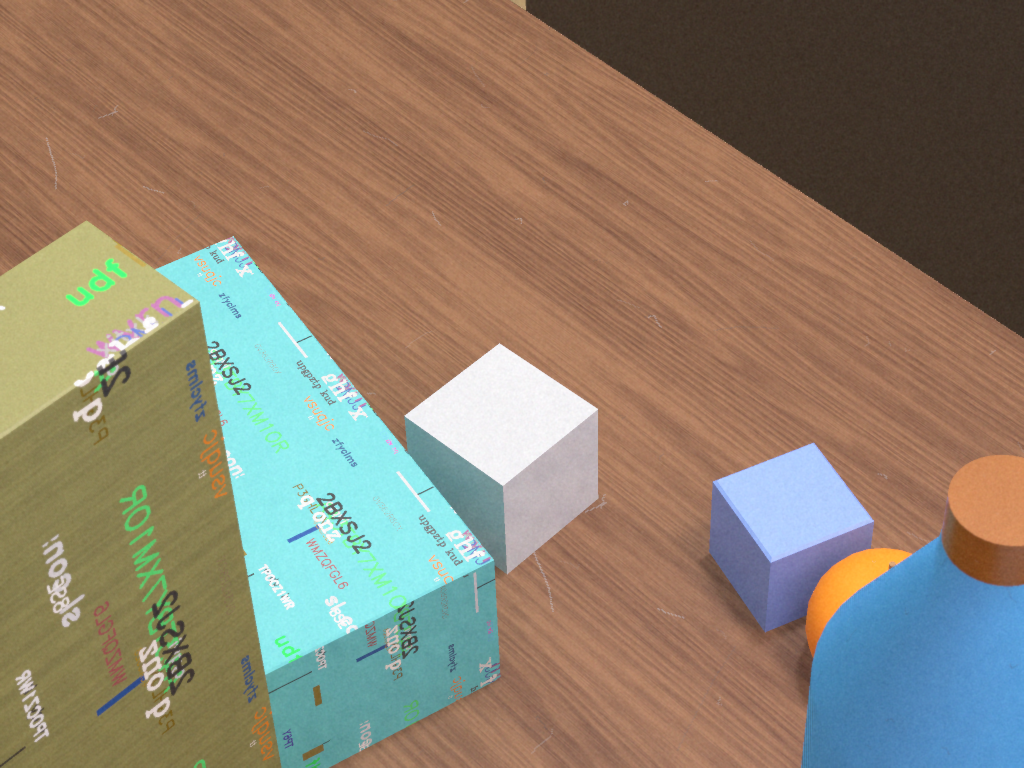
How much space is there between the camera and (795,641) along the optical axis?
944 millimetres

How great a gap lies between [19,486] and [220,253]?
1.186 ft

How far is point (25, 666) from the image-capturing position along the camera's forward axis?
69.2 cm

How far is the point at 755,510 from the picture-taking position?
93.0 cm

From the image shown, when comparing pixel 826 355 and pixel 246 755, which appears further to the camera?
pixel 826 355

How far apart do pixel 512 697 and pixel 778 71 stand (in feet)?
2.159

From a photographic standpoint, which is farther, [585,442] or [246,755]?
[585,442]

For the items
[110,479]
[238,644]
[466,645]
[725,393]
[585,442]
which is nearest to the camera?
[110,479]

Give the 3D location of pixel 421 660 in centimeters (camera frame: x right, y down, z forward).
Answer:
(-3.5, 10.6, 89.6)

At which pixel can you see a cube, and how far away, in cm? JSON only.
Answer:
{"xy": [508, 453], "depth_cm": 94.3}

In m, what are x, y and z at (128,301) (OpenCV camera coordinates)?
(-0.109, -0.023, 0.666)

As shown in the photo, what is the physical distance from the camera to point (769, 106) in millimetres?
1504

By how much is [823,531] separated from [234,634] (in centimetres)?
26.4

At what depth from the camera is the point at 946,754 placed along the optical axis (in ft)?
1.997

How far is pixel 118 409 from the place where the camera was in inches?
26.11

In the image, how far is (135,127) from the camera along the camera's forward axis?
1.175m

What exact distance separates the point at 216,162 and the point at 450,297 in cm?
15.3

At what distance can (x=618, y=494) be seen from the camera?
1.000 m
